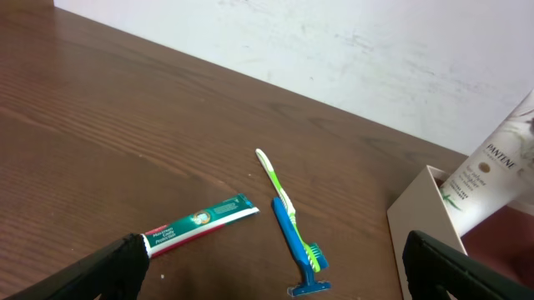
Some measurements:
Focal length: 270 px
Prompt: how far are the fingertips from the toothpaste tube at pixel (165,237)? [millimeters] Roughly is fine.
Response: approximately 167 millimeters

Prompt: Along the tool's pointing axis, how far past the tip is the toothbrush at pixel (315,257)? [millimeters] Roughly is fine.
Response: approximately 127 millimeters

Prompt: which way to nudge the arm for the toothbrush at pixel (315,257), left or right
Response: right

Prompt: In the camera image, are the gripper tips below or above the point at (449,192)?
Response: below

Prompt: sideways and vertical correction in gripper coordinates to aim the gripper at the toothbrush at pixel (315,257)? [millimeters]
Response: right 47 millimeters; down 145 millimeters

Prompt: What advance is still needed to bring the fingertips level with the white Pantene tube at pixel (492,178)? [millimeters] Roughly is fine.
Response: approximately 142 millimeters

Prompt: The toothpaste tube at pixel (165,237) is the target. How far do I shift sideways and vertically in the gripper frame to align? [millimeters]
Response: left 88 millimeters; down 96 millimeters

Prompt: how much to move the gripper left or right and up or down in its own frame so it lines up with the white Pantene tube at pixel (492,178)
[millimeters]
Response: right 207 millimeters; down 60 millimeters

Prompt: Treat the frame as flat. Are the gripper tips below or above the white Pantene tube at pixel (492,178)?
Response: below

